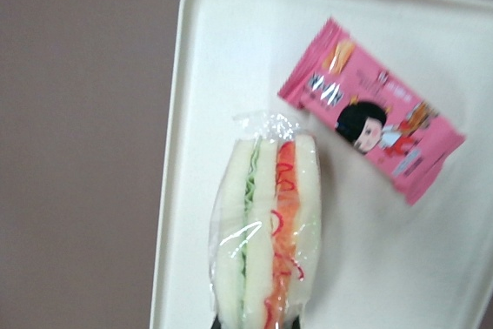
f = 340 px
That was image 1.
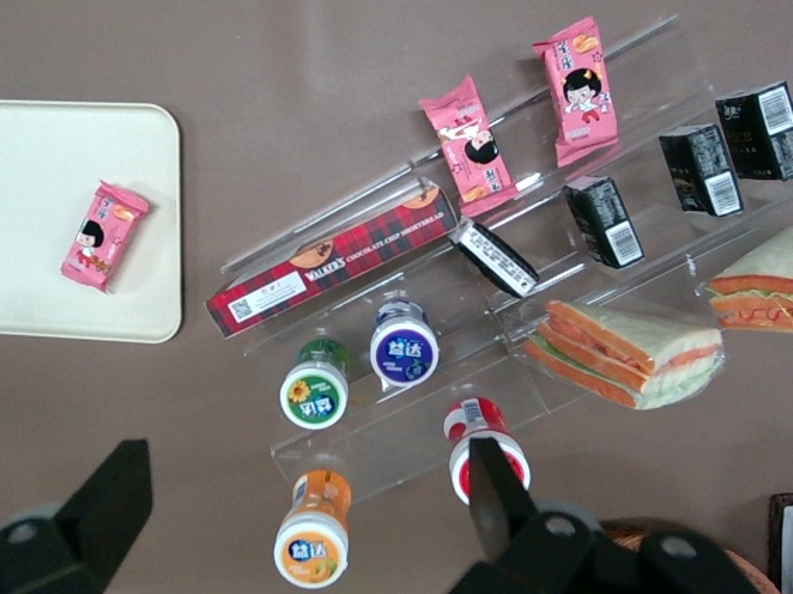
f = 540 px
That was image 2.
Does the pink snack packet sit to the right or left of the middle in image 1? right
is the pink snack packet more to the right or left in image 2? left
